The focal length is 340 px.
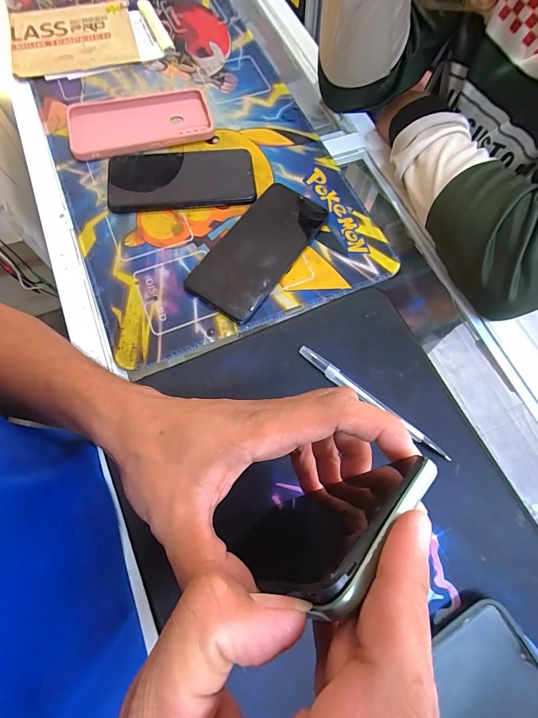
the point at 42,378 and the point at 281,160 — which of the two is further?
the point at 281,160

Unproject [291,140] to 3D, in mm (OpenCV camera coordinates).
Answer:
(27, -262, 409)

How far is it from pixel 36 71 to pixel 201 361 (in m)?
0.419

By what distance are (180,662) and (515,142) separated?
487mm

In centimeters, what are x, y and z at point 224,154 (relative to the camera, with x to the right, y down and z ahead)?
(-5.1, -23.0, 38.4)

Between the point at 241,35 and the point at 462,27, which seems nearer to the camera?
the point at 462,27

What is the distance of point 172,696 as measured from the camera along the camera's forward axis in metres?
0.094

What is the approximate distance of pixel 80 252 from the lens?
347mm

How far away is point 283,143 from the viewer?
1.336ft

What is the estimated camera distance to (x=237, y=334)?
1.059ft

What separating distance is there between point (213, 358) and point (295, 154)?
0.271 metres

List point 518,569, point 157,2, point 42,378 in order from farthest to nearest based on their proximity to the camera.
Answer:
point 157,2 > point 518,569 > point 42,378

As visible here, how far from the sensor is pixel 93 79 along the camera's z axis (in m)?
0.420

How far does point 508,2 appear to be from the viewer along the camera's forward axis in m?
0.321

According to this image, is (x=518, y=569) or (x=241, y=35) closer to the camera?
(x=518, y=569)

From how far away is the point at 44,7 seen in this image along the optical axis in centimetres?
45.7

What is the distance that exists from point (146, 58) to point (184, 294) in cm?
36.6

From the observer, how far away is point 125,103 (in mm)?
407

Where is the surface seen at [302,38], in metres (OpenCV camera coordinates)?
(0.048, -0.458, 0.487)

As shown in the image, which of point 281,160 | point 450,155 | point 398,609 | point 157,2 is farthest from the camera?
point 157,2

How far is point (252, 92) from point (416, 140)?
0.726 feet

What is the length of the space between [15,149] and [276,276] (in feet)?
2.959

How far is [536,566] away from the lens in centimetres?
26.7
